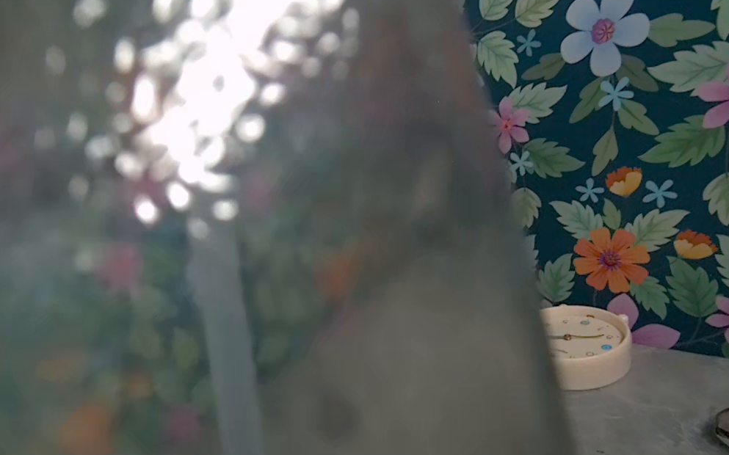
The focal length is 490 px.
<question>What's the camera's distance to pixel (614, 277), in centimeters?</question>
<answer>68.7 centimeters</answer>
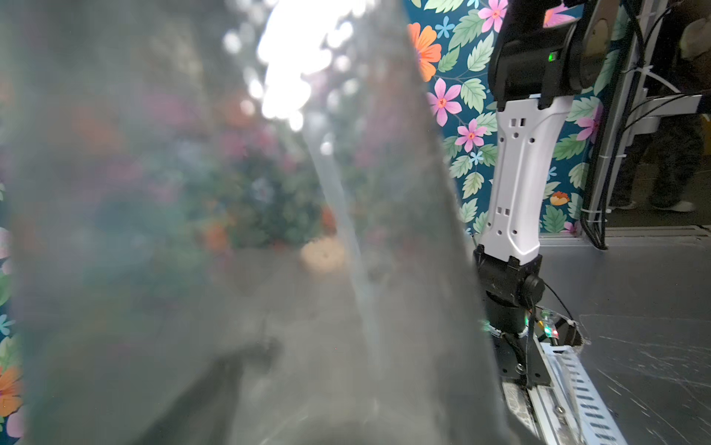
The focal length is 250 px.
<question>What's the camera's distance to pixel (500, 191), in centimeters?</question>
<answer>31.8 centimeters</answer>
